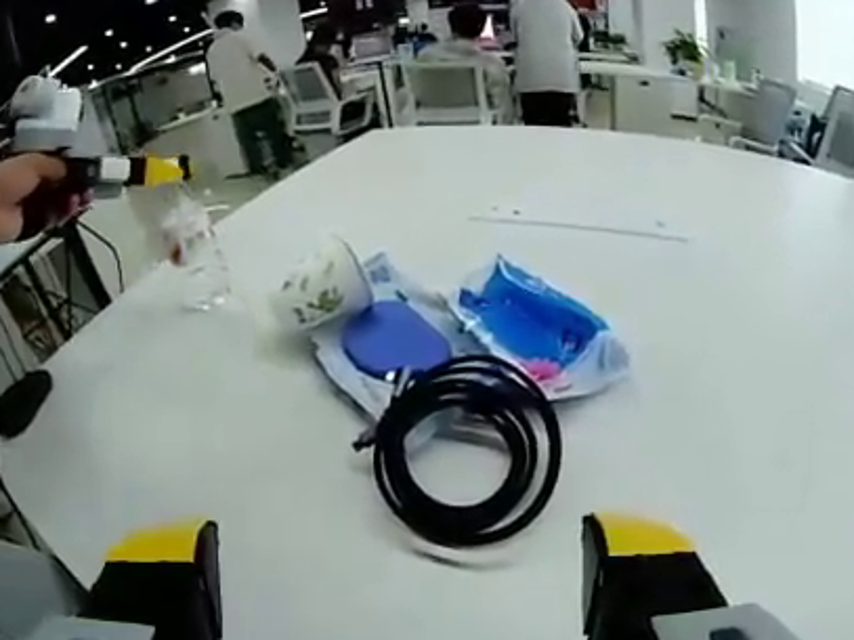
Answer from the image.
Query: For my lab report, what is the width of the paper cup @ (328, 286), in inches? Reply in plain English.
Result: Around 2.2 in, I'd say.
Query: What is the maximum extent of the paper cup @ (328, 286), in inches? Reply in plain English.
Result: Probably 3.2 in.
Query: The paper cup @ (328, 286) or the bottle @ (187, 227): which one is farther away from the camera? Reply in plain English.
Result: The bottle lies farther out.
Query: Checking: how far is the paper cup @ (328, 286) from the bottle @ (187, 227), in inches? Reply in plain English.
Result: Around 7.5 in.
